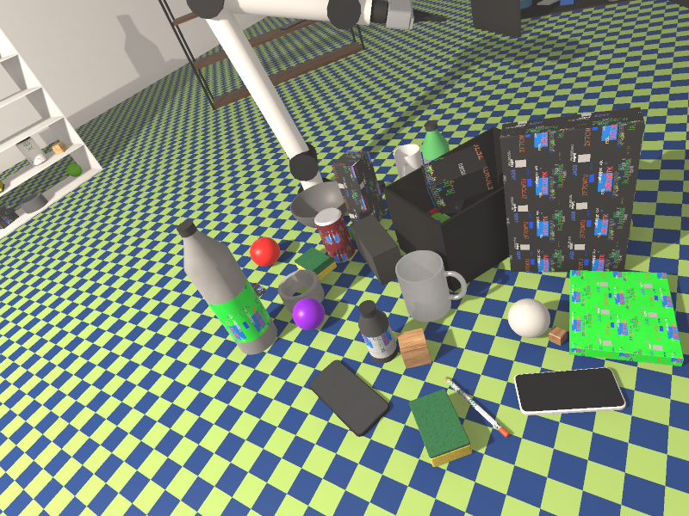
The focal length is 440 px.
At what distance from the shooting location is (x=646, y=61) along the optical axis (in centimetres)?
135.9

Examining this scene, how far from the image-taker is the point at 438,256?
807mm

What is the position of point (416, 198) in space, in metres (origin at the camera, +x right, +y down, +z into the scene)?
(0.160, -0.134, 0.973)

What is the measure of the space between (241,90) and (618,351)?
2344 millimetres

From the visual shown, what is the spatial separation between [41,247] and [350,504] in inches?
63.44

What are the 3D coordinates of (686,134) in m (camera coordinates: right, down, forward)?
(0.810, -0.293, 1.032)

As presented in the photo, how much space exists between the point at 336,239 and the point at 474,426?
0.504 metres

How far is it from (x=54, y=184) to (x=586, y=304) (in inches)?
96.55

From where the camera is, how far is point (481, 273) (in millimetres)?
887

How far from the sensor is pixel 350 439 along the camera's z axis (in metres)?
0.702

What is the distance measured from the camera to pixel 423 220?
0.826 meters

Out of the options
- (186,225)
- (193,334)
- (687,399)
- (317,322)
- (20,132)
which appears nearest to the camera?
(687,399)

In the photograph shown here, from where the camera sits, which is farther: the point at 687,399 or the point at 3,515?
the point at 3,515

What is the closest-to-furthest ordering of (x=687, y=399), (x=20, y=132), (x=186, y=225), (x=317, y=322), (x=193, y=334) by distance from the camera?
(x=687, y=399), (x=186, y=225), (x=317, y=322), (x=193, y=334), (x=20, y=132)

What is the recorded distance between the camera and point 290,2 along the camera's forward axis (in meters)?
1.007

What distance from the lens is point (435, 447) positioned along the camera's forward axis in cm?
61.9

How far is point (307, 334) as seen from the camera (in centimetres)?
90.6

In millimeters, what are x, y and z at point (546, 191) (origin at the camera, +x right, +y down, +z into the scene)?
(337, -111, 728)

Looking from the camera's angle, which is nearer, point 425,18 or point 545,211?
point 545,211

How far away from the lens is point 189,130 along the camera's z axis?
7.373 ft

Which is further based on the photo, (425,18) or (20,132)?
(20,132)

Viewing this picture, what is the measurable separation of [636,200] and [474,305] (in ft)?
1.412

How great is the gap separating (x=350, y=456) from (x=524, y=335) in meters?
0.343
